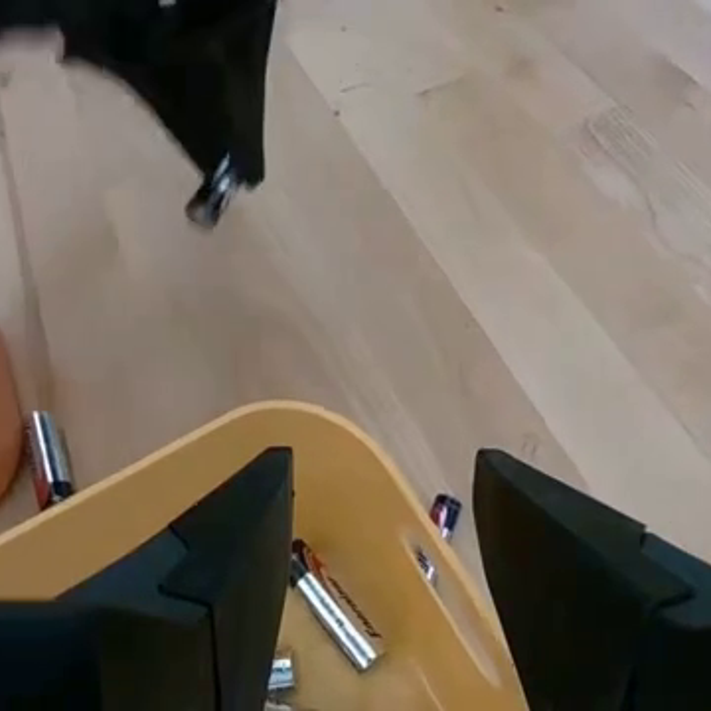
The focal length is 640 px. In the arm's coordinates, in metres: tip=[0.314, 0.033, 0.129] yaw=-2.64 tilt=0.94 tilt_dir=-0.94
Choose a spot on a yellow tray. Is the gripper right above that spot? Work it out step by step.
Yellow tray: at (445, 670)
Spot straight below the gripper: (419, 575)
Error right in the picture ≈ 0.004 m
Error up in the picture ≈ -0.019 m
Picture right, in the arm's axes = (cos(yaw), sin(yaw)) = (cos(-2.64), sin(-2.64)) = (-0.877, -0.481)
Picture up, in the arm's axes = (-sin(yaw), cos(yaw)) = (0.481, -0.877)
Move = error right × picture right + error up × picture up = 0.004 × (-0.877, -0.481) + (-0.019) × (0.481, -0.877) = (-0.013, 0.015) m
New position = tip + move = (0.314, 0.033) + (-0.013, 0.015) = (0.301, 0.048) m
Distance to move = √((-0.013)² + 0.015²) = 0.01985 m
Lined up (within 0.02 m)? 0.01985 < 0.02, so yes
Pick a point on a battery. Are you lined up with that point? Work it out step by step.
Battery: at (344, 621)
Spot straight below the gripper: (419, 575)
Error right in the picture ≈ -0.029 m
Error up in the picture ≈ -0.001 m
Picture right, in the arm's axes = (cos(yaw), sin(yaw)) = (cos(-2.64), sin(-2.64)) = (-0.877, -0.481)
Picture up, in the arm's axes = (-sin(yaw), cos(yaw)) = (0.481, -0.877)
Move = error right × picture right + error up × picture up = -0.029 × (-0.877, -0.481) + (-0.001) × (0.481, -0.877) = (0.025, 0.015) m
New position = tip + move = (0.314, 0.033) + (0.025, 0.015) = (0.339, 0.048) m
Distance to move = √(0.025² + 0.015²) = 0.029 m
Lined up (within 0.02 m)? 0.029 ≥ 0.02, so no
